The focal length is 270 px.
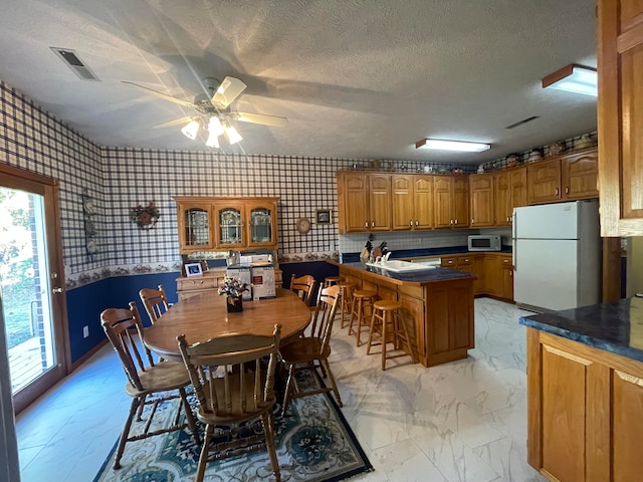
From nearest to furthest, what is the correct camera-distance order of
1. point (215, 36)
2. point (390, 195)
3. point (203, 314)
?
point (215, 36)
point (203, 314)
point (390, 195)

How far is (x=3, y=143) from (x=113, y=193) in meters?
1.75

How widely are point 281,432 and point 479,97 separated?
3.39 meters

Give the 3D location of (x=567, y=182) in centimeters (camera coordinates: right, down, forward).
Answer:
(359, -86, 389)

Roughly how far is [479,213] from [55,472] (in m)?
6.18

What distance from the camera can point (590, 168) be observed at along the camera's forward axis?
365 centimetres

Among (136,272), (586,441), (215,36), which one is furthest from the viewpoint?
(136,272)

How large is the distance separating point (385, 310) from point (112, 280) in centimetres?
381

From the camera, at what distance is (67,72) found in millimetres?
2049

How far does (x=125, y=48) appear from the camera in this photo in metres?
1.76

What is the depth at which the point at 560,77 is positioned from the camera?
219cm

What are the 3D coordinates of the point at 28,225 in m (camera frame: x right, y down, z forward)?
(-2.73, -0.15, 2.48)

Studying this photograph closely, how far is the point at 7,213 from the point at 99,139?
168 cm

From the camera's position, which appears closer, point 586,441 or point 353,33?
point 586,441

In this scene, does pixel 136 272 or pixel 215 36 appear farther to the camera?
pixel 136 272

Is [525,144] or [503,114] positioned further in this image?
[525,144]

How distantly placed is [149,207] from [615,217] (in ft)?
15.6

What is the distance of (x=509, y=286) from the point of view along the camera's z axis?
461 centimetres

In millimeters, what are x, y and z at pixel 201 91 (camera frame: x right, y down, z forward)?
(-1038, -1290, 2305)

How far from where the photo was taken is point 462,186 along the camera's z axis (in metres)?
5.25

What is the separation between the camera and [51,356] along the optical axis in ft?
8.71

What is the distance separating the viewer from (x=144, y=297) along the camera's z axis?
2.34 metres

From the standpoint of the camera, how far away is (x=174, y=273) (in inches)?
161
